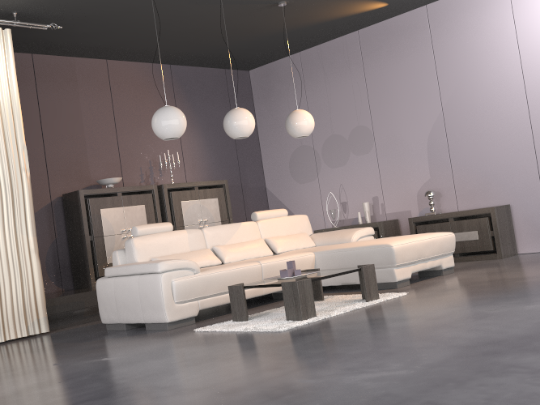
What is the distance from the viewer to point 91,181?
8377 millimetres

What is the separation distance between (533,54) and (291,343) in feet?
16.5

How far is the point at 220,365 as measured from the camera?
3711mm

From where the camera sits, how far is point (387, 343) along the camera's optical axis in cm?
369

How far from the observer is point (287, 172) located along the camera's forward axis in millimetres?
10184

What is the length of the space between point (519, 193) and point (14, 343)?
537 cm

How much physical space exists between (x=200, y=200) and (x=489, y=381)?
21.7 ft

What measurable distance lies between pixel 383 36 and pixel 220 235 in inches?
144

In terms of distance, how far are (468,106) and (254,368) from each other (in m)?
5.59

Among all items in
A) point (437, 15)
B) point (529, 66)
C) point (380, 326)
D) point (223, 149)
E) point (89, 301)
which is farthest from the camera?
point (223, 149)

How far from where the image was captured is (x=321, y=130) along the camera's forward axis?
970cm

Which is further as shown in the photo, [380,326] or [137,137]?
[137,137]

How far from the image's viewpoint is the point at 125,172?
8.75 m

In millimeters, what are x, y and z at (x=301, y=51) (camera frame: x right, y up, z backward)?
(430, 2069, -9830)

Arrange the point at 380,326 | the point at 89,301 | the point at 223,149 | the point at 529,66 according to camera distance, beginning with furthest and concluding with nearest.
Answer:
the point at 223,149, the point at 529,66, the point at 89,301, the point at 380,326

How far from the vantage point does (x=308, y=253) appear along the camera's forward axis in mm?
6720

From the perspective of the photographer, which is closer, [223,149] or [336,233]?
[336,233]

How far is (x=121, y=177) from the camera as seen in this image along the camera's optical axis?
8277mm

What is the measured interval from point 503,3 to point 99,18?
430cm

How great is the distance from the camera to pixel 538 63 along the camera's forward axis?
300 inches

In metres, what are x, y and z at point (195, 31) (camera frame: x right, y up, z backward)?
(-0.85, 1.95, -8.12)

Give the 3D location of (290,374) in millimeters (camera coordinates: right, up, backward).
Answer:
(91, -778, -3255)

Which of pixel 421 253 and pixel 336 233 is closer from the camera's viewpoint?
pixel 421 253
